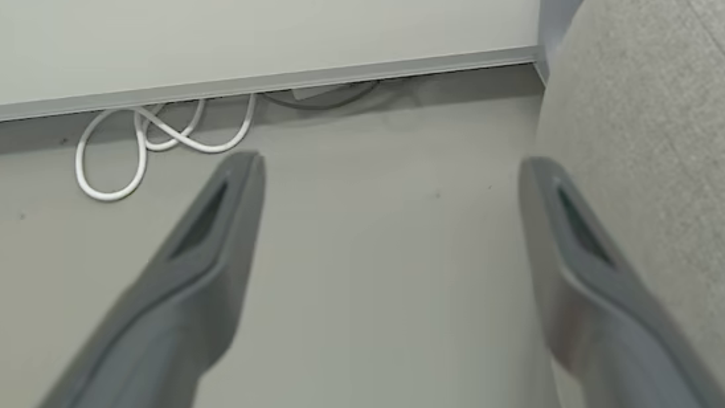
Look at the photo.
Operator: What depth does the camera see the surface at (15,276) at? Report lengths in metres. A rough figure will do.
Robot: 0.63 metres.
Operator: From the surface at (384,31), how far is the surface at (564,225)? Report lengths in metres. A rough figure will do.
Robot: 0.58 metres.
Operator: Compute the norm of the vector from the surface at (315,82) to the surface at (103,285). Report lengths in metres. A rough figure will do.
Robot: 0.28 metres.
